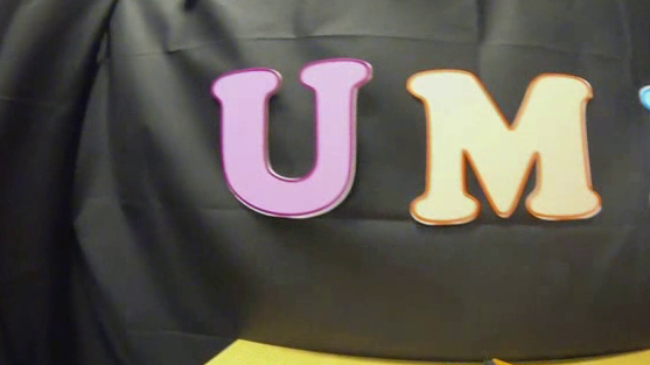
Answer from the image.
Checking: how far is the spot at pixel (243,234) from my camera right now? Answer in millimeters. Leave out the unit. 716
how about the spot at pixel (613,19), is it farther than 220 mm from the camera yes
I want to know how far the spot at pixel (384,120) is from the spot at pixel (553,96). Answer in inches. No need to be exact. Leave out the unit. 12
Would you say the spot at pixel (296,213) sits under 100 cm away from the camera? yes
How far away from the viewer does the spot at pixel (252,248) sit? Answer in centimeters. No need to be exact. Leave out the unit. 71
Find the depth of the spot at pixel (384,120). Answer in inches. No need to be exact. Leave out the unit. 25
